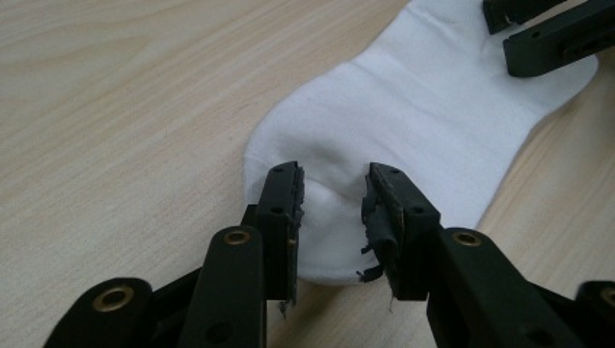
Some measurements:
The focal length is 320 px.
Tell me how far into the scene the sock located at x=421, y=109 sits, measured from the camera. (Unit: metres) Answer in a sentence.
Looking through the camera, the sock located at x=421, y=109 is about 0.136 metres away.
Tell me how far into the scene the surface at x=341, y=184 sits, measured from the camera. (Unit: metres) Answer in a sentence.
Looking through the camera, the surface at x=341, y=184 is about 0.102 metres away.
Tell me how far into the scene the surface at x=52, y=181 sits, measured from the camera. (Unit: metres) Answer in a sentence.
Looking through the camera, the surface at x=52, y=181 is about 0.111 metres away.
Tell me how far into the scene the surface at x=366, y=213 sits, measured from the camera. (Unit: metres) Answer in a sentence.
Looking through the camera, the surface at x=366, y=213 is about 0.089 metres away.
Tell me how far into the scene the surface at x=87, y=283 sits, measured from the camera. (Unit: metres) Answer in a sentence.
Looking through the camera, the surface at x=87, y=283 is about 0.098 metres away.
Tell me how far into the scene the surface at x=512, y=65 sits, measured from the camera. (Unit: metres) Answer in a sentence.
Looking through the camera, the surface at x=512, y=65 is about 0.153 metres away.
